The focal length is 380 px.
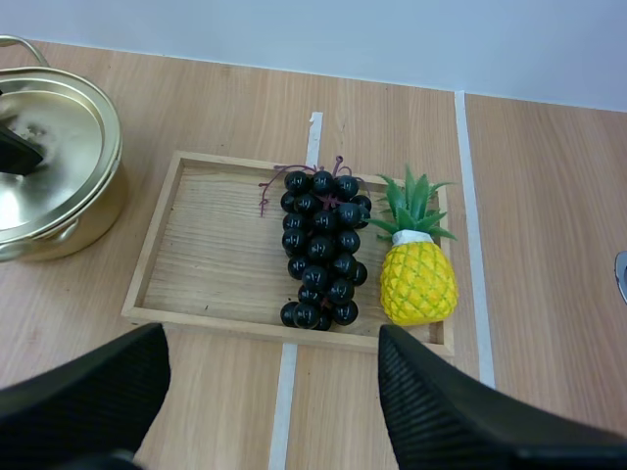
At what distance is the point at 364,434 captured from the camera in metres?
0.289

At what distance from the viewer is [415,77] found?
437 millimetres

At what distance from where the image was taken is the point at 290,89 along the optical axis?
1.416ft

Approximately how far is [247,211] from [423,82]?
0.264 m

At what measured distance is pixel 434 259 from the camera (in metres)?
0.283

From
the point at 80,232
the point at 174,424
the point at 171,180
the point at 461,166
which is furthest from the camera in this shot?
the point at 461,166

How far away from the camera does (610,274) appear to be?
1.185 ft

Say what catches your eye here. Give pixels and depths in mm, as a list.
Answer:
- wooden tray (212,251): 334 mm
- pineapple (418,278): 275 mm

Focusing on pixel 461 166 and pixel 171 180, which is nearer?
pixel 171 180

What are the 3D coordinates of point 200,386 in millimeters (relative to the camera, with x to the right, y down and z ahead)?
(-90, 115, 295)

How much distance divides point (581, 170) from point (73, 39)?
23.19 inches

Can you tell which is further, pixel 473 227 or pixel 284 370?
pixel 473 227

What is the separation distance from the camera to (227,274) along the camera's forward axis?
1.070ft

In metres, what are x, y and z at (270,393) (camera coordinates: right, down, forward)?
(-0.035, 0.121, 0.297)

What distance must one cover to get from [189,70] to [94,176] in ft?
0.692

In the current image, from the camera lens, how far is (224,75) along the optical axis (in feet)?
1.422

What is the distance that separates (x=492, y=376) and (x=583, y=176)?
0.250 meters

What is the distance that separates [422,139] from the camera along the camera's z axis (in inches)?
16.30
